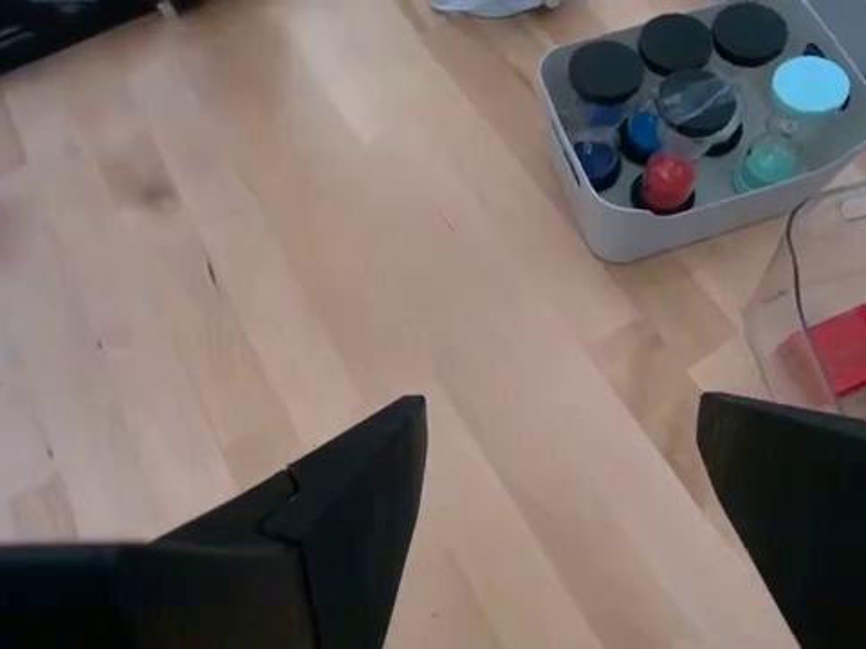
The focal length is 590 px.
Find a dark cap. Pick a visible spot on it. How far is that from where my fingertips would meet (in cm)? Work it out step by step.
Where the fingertips would meet: at (572, 424), depth ≈ 10.9 cm
Dark cap: at (747, 27), depth ≈ 36.3 cm
Forward = object depth - fingertip depth = 36.3 - 10.9 = 25.4 cm
Right of the fingertips ≈ 13.4 cm
Down from the fingertips ≈ -20.3 cm
Total distance = √(forward² + right² + down²) = √(25.4² + 13.4² + (-20.3)²) = 35.2 cm
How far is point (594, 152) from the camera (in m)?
0.414
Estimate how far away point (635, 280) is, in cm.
41.4
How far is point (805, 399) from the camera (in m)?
0.372
